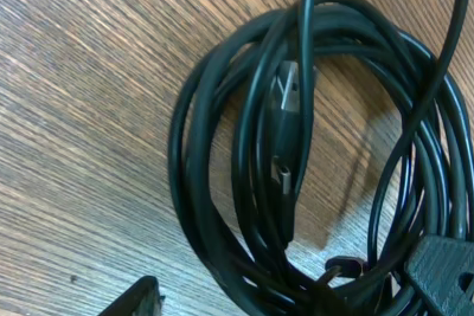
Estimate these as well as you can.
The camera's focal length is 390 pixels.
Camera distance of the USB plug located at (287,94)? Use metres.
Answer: 0.120 m.
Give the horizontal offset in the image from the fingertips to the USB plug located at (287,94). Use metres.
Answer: 0.016 m right.
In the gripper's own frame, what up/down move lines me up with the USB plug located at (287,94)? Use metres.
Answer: 0.039 m up.
